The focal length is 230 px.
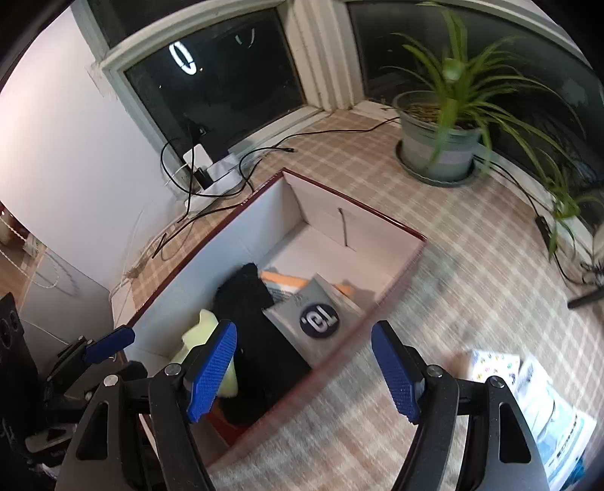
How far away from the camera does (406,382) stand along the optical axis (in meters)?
0.069

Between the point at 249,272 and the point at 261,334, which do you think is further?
the point at 249,272

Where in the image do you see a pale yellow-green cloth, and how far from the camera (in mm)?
[200, 336], 202 mm

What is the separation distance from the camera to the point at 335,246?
0.315 metres

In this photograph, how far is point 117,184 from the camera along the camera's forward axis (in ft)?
1.020

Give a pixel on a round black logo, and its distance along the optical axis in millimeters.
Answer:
[317, 321], 211 millimeters

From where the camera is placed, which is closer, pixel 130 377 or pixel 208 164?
pixel 130 377

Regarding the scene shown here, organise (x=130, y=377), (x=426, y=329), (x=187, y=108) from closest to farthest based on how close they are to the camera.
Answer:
(x=130, y=377), (x=426, y=329), (x=187, y=108)

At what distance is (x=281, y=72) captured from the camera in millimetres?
426

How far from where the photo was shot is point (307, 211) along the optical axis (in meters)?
0.314

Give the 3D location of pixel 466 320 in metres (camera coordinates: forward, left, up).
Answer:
(0.221, -0.192, -0.068)

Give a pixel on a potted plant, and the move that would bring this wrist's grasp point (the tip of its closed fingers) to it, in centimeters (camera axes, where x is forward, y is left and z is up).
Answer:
(438, 151), offset (6.5, -14.1, 15.3)

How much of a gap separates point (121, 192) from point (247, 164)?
0.277 meters

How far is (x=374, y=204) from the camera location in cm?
33.8

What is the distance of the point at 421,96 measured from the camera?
293 millimetres

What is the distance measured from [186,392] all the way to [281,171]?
258mm

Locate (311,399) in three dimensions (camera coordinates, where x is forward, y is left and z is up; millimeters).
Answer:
(222, -9, -149)

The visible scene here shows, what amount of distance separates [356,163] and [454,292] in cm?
28.1

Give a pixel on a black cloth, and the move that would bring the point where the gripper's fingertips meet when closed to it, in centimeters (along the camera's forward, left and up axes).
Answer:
(249, 302), offset (9.6, 5.4, -0.3)

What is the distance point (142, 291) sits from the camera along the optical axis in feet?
1.236

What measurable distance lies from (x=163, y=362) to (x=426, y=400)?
0.332 meters
